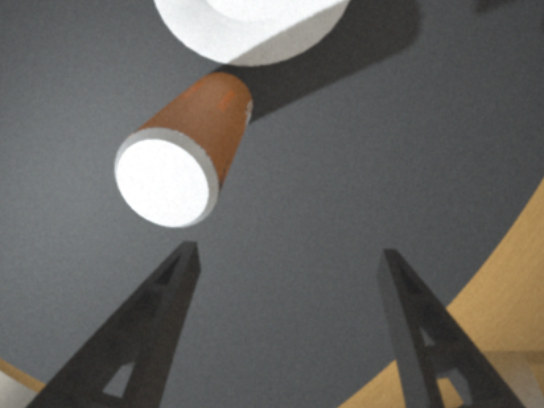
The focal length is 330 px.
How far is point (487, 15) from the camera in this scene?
7.70 inches

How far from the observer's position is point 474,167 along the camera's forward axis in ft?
0.89

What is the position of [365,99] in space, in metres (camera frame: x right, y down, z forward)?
(0.074, -0.083, 0.247)

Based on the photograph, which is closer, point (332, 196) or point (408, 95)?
point (408, 95)

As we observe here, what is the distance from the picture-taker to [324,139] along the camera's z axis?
269mm

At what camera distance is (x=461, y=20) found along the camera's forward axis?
20.2cm

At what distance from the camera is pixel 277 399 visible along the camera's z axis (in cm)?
55.0

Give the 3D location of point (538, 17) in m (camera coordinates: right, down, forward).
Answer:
(0.232, -0.155, 0.187)

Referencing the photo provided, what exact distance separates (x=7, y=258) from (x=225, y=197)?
1.328 feet

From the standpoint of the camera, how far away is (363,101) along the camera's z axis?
0.814 ft

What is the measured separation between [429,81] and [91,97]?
0.30 meters

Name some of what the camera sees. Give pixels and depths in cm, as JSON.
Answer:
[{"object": "can", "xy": [185, 152], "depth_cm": 13.6}]

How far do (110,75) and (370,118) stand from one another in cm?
22.7

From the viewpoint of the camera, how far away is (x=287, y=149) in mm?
277

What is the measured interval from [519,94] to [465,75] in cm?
6.4

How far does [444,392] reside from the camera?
200.4 cm
